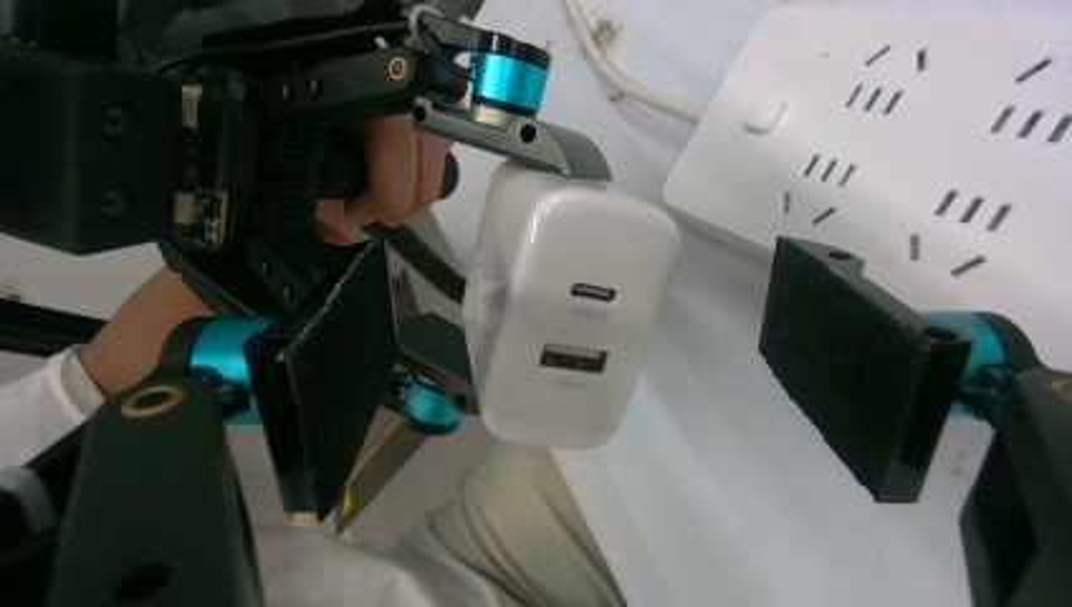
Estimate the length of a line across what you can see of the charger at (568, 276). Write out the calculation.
Real size ≈ 5.0 cm
Opposite edges: (528, 440), (592, 183)
Size in the image = sqrt((592 - 528)^2 + (440 - 183)^2) = 265 px
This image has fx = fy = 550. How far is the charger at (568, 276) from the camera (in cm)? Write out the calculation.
Distance = focal length * real size / size in the image = 550 * 5.0 / 265 = 10.4 cm
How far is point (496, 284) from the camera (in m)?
0.104
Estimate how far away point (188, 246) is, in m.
0.163
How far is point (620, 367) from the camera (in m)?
0.102
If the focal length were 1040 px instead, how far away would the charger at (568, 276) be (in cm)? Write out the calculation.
Distance = focal length * real size / size in the image = 1040 * 5.0 / 265 = 19.6 cm
